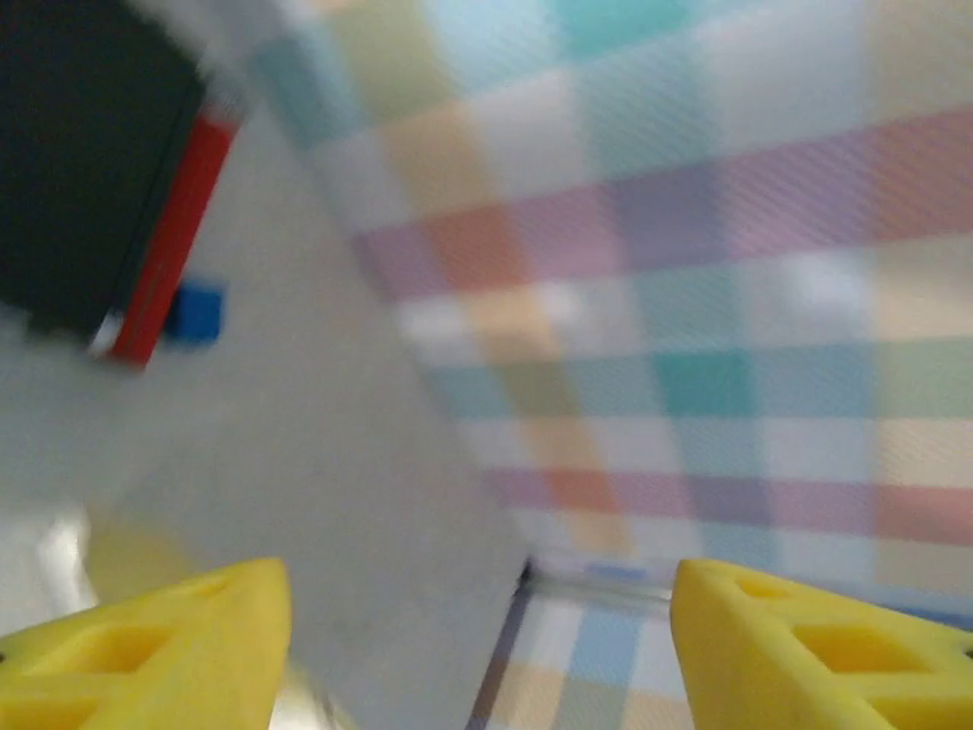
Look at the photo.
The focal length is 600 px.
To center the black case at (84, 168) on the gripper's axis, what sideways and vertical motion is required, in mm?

213 millimetres to the left, 29 millimetres up

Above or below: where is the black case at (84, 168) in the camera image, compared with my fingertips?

above

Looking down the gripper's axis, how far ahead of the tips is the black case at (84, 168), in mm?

267 millimetres

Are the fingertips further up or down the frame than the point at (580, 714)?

up

